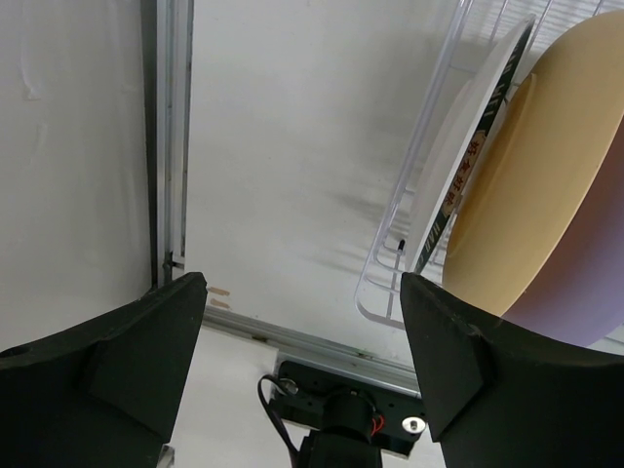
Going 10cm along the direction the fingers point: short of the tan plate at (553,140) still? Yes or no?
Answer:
no
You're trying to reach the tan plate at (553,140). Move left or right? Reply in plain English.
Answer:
Right, I think.
